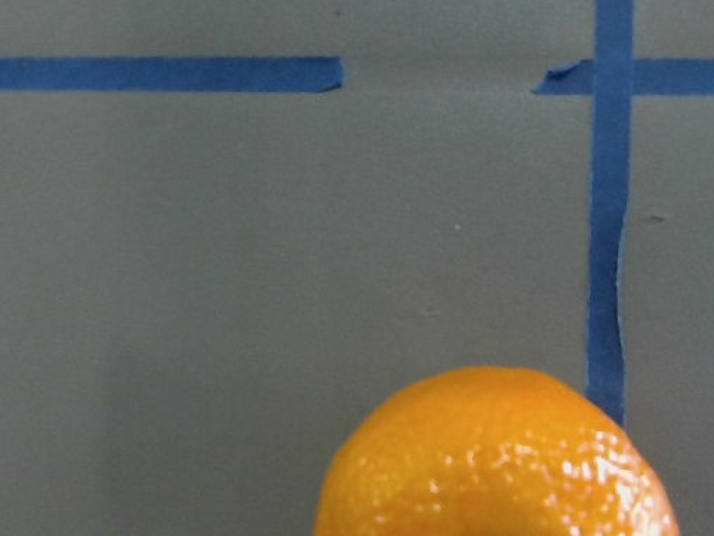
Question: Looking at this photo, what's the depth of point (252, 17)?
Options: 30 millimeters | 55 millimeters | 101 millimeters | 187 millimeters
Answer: 187 millimeters

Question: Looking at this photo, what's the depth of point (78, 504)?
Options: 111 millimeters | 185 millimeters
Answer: 185 millimeters

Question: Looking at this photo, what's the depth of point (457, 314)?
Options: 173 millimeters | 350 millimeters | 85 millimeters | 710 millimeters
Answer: 173 millimeters

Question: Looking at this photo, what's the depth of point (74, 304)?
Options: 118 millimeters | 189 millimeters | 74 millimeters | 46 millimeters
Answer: 189 millimeters

